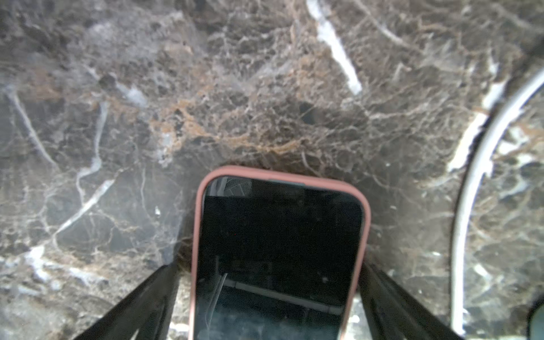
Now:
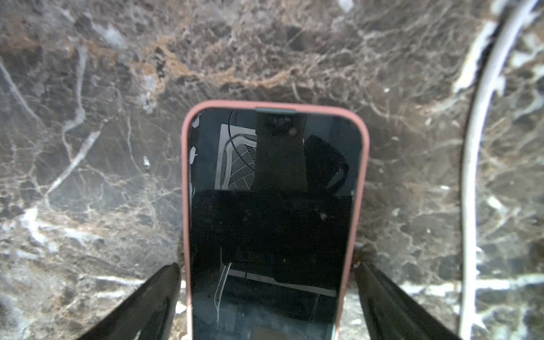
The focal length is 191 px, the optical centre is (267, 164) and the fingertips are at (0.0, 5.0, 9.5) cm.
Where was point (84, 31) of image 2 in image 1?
[108, 88]
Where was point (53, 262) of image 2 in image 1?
[55, 299]
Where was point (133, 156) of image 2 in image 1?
[144, 205]
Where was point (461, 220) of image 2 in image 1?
[450, 283]
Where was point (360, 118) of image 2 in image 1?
[363, 193]
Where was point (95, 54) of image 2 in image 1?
[116, 110]
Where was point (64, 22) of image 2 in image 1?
[89, 79]
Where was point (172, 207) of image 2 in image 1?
[179, 255]
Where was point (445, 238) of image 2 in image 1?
[435, 299]
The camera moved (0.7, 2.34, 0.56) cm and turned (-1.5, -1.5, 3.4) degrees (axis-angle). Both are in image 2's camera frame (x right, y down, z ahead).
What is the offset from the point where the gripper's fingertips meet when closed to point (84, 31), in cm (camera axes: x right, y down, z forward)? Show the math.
Same point in image 1: (108, 88)
Lens distortion: small
With the camera's turn undone = (108, 88) rotated by (1.5, 1.5, -3.4) degrees = (110, 93)
Disparity in y = 93 - 31 = 62 px
Pixels from centre = 93 - 164 = -71 px
Depth = (focal length * move down - pixels from centre * move ahead) / disparity = (191 * 2.34 - (-71) * 0.56) / 62 = (446.94 - (-39.76)) / 62 = 486.7 / 62 = 7.8 cm
Right of the camera ~ -7.5 cm
Down from the camera ~ -5.2 cm
Offset = (right, down, depth) - fingertips = (-7.5, -5.2, 7.8) - (0.0, 5.0, 9.5) = (-7.5, -10.2, -1.7) cm
Between the fingers? no
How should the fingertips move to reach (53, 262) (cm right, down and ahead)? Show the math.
Same point in image 1: (55, 299)
Lens distortion: small
With the camera's turn undone = (55, 299) rotated by (1.5, 1.5, -3.4) degrees = (77, 300)
Disparity in y = 300 - 262 = 38 px
Pixels from centre = 300 - 164 = 136 px
Depth = (focal length * move down - pixels from centre * move ahead) / disparity = (191 * 2.34 - 136 * 0.56) / 38 = (446.94 - 76.16) / 38 = 370.78 / 38 = 9.8 cm
Right of the camera ~ -11.0 cm
Down from the camera ~ 4.7 cm
Offset = (right, down, depth) - fingertips = (-11.0, 4.7, 9.8) - (0.0, 5.0, 9.5) = (-11.0, -0.3, 0.3) cm
Between the fingers? no
